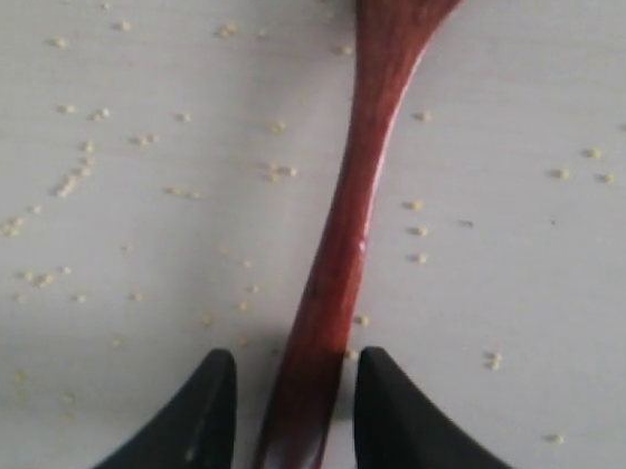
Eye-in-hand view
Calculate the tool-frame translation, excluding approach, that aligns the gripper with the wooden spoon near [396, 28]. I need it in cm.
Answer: 2.0 cm right / 7.3 cm up.
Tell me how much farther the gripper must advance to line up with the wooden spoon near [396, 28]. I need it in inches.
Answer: 0.7 in.
